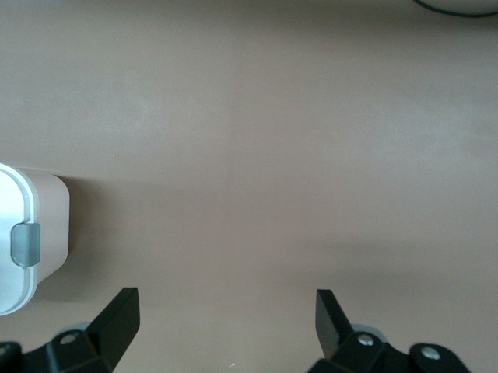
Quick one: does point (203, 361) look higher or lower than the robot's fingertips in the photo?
Lower
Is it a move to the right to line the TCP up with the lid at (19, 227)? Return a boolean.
False
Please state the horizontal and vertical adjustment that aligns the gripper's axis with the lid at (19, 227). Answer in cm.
Left: 33.0 centimeters; down: 3.1 centimeters
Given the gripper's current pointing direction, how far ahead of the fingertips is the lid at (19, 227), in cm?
Approximately 28.0 centimeters
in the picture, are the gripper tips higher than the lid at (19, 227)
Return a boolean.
False
